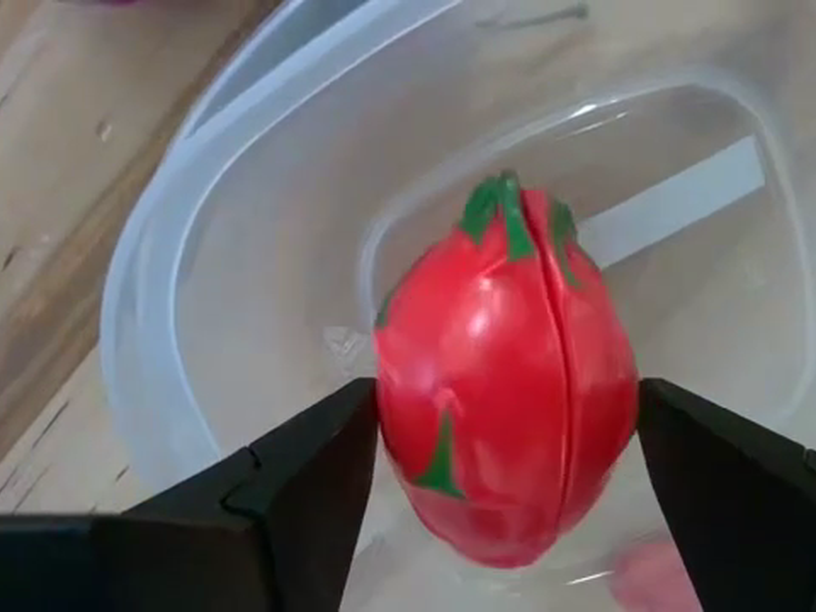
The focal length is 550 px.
> Starting from the current fingertip position, how should the arm move in the gripper frame to reach the red fruit located at 509,376?
Go 4 mm to the left, 16 mm up and 18 mm back.
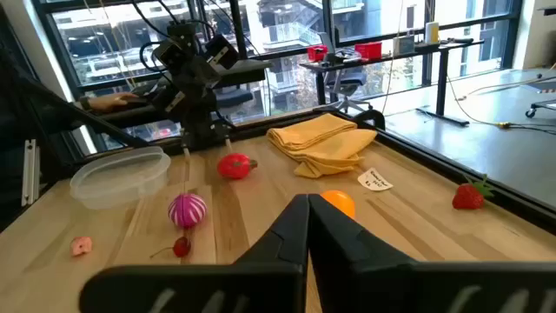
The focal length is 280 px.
> Starting from the current fingertip position, how should the arm move in the gripper frame to reach the purple striped bulb located at 188,207?
Go 150 mm to the left, 158 mm down and 266 mm forward.
